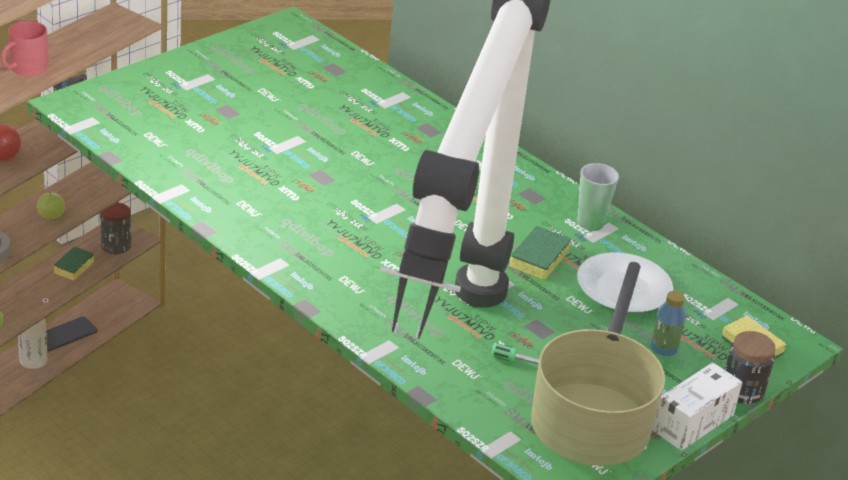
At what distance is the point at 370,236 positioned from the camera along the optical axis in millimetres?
3123

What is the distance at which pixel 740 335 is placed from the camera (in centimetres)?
282.2

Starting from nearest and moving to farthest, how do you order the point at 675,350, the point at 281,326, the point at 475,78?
the point at 475,78 → the point at 675,350 → the point at 281,326

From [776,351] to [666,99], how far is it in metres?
0.77

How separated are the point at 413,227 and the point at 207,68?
1.25 meters

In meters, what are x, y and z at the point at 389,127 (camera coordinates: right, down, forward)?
(-0.069, -0.225, 3.426)

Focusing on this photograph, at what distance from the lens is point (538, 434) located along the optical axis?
2727 millimetres

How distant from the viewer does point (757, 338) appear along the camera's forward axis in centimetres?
282.0

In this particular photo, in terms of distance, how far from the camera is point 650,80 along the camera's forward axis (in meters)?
3.54

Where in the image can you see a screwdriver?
(510, 354)

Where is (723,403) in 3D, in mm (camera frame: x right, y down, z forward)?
(483, 264, 2763)

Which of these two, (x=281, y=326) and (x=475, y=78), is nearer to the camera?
(x=475, y=78)

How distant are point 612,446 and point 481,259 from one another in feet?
1.44

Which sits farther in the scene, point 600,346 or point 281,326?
point 281,326

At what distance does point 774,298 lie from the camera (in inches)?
138.11

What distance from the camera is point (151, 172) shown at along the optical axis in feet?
10.56

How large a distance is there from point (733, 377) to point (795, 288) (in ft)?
2.40

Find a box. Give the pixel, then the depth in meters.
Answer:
[697, 406], 2.714 meters

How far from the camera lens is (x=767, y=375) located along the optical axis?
9.235ft
